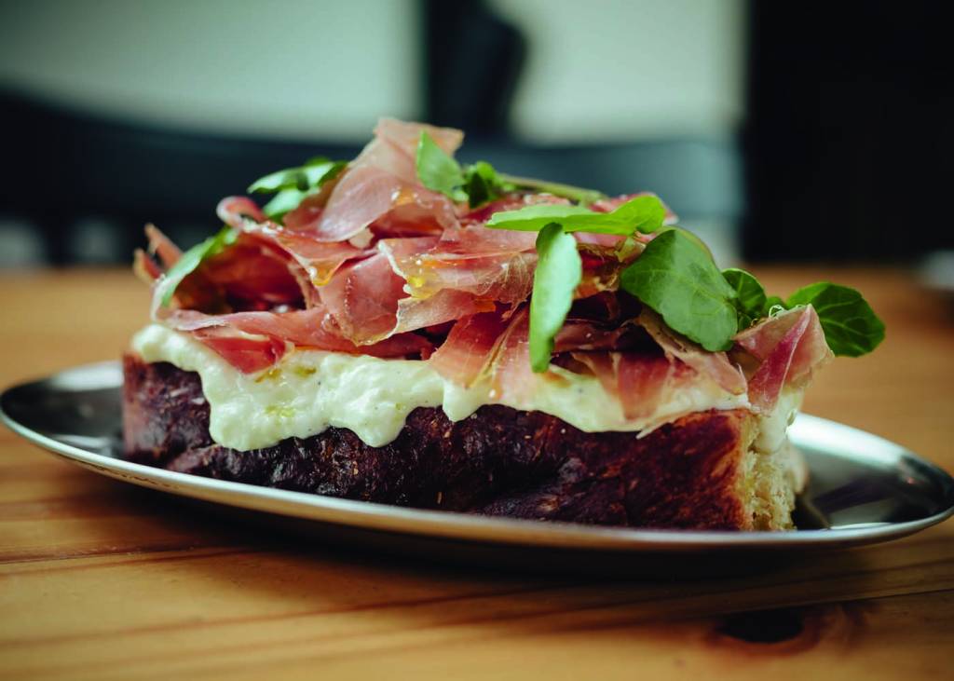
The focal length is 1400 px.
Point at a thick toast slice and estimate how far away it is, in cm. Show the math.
Position in the image: (485, 459)
Opposite edges: (123, 427), (791, 488)
Size in the image = sqrt((791 - 123)**2 + (488 - 427)**2) = 671 px
True size ~ 14.2 cm
Distance = focal length * true size / size in the image = 1400 * 14.2 / 671 = 29.6 cm
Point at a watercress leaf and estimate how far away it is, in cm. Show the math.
Position in the image: (586, 218)
Opposite edges: (488, 221), (664, 214)
Size in the image = sqrt((664 - 488)**2 + (221 - 214)**2) = 176 px
True size ~ 3.5 cm
Distance = focal length * true size / size in the image = 1400 * 3.5 / 176 = 27.8 cm
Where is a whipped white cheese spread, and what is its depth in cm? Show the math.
Position in the image: (389, 396)
Opposite edges: (131, 348), (795, 405)
Size in the image = sqrt((795 - 131)**2 + (405 - 348)**2) = 666 px
True size ~ 14.2 cm
Distance = focal length * true size / size in the image = 1400 * 14.2 / 666 = 29.8 cm
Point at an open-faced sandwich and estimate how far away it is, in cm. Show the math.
Position in the image: (479, 349)
Opposite edges: (153, 315), (868, 349)
Size in the image = sqrt((868 - 153)**2 + (349 - 315)**2) = 716 px
True size ~ 15.3 cm
Distance = focal length * true size / size in the image = 1400 * 15.3 / 716 = 29.9 cm
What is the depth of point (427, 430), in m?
0.297
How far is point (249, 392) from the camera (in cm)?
31.2
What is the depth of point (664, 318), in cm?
27.9
